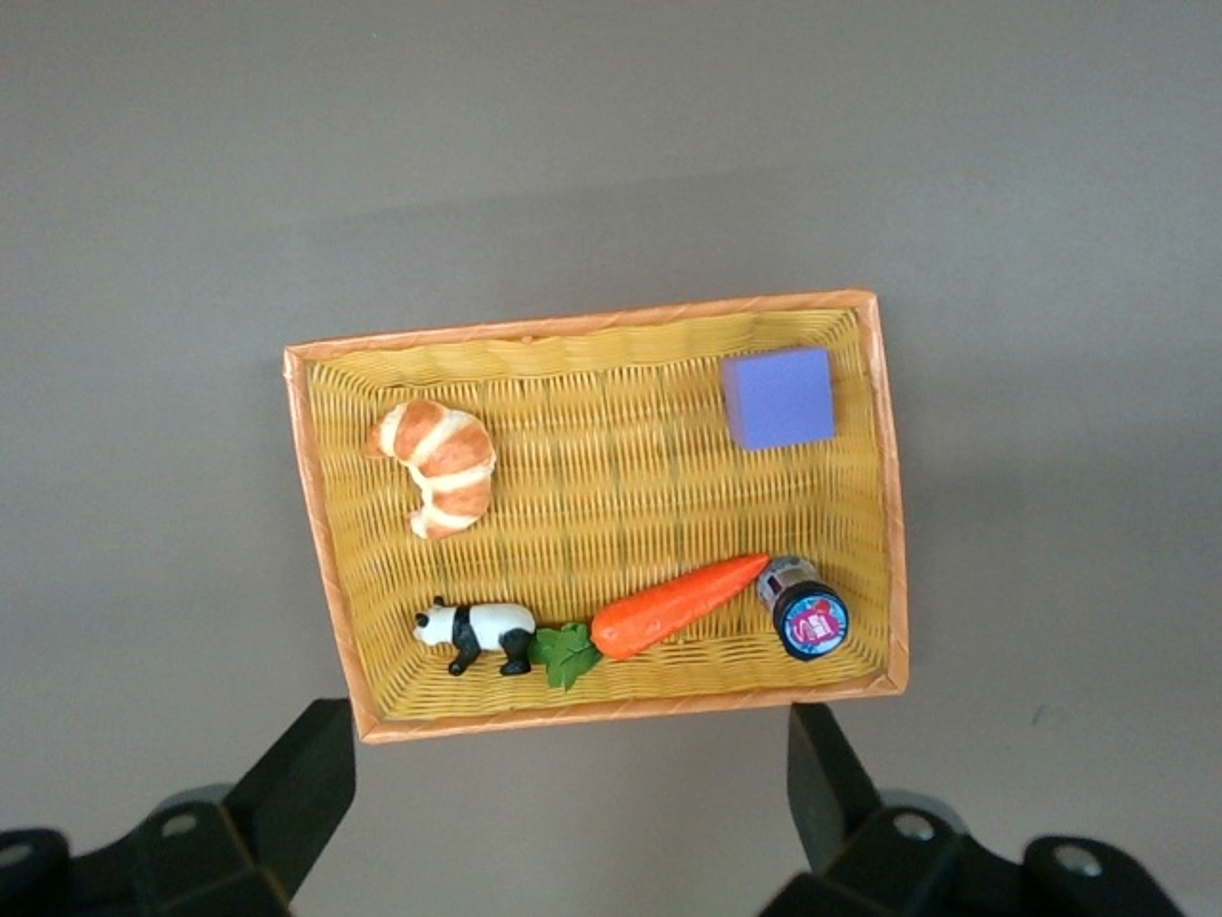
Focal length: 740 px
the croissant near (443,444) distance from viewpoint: 50.9cm
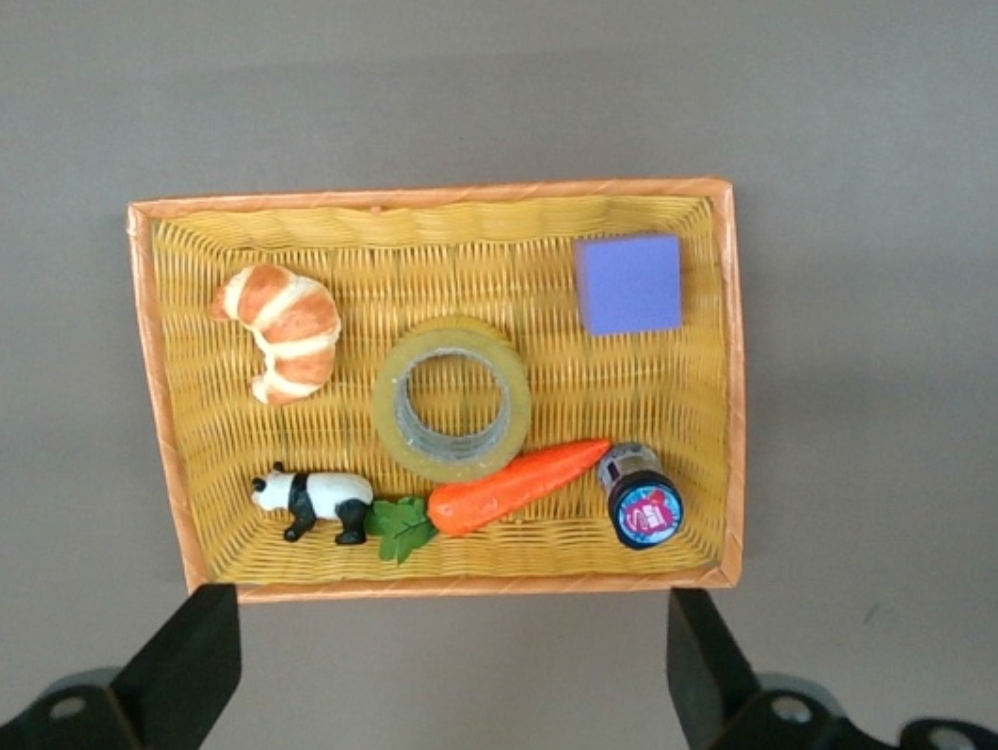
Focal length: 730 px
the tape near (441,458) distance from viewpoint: 51.8cm
